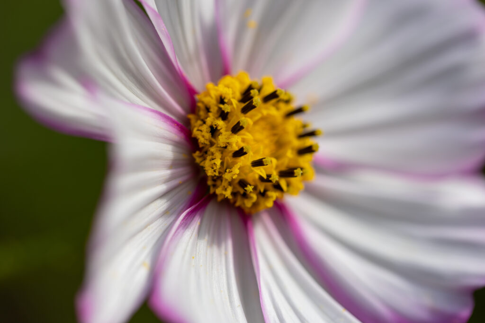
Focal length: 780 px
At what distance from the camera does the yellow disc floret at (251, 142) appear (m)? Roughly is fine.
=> 0.09 m from the camera.
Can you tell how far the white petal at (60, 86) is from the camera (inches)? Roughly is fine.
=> 3 in from the camera.
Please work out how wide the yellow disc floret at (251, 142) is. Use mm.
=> 14 mm
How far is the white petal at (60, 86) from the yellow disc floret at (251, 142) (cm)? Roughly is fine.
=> It's about 2 cm.
